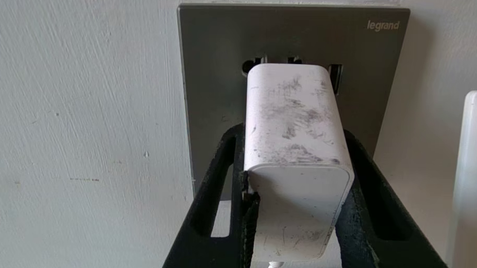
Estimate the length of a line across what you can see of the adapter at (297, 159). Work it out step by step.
Real span ≈ 3.0 cm
Edges: (243, 168), (348, 151)
Span in the image = sqrt((348 - 243)^2 + (168 - 151)^2) = 106 px
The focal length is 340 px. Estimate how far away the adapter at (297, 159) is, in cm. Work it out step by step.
Depth = focal length * real span / span in the image = 340 * 3.0 / 106 = 9.6 cm
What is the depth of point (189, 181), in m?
0.173
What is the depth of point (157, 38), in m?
0.133
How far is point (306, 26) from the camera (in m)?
0.129
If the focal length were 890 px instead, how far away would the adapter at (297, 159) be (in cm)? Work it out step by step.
Depth = focal length * real span / span in the image = 890 * 3.0 / 106 = 25.2 cm
